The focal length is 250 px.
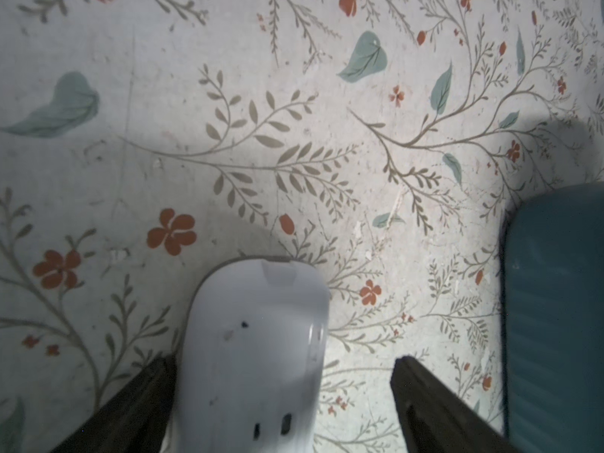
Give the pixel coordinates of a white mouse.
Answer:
[251,333]

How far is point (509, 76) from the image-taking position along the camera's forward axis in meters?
0.194

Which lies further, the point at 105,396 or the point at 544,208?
the point at 544,208

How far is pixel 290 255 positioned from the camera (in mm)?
115

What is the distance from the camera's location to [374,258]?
141 mm

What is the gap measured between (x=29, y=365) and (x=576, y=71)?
405 mm

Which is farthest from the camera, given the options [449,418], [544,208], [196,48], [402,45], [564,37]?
[564,37]

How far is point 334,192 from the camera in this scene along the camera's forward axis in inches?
4.94

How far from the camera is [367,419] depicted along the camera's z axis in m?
0.145

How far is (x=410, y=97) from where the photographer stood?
147 mm

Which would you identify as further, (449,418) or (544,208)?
(544,208)

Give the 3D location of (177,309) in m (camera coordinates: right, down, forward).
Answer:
(-0.048, 0.030, 0.093)

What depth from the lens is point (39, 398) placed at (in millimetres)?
74

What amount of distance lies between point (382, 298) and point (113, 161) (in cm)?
13.8

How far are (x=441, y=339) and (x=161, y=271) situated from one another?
17.2 centimetres

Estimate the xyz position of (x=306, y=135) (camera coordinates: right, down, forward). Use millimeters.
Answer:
(2, -39, 116)

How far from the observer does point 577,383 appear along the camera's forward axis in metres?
0.160

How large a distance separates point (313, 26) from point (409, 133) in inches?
2.88
